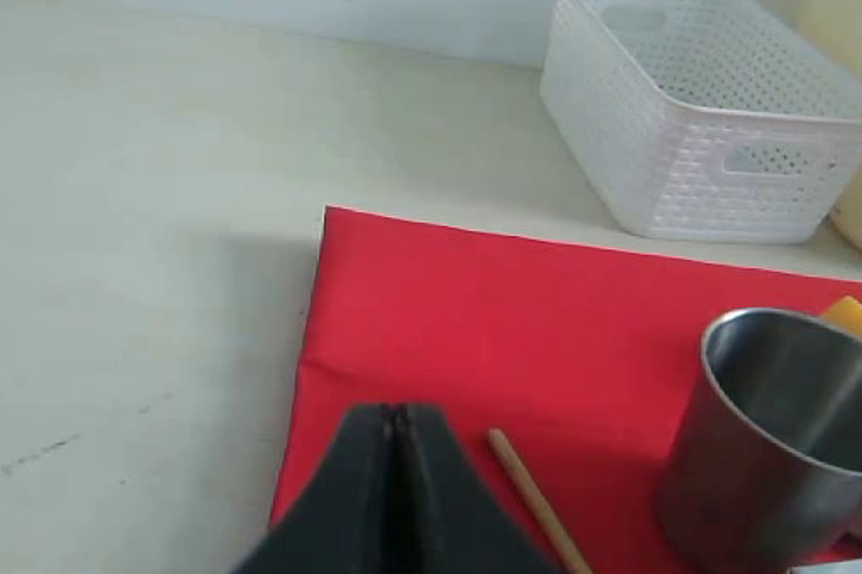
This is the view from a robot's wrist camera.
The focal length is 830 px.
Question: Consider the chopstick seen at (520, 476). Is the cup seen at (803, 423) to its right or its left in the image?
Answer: Right

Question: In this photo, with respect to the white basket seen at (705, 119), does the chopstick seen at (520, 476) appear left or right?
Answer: Left

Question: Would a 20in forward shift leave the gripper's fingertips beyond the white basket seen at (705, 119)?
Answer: Yes

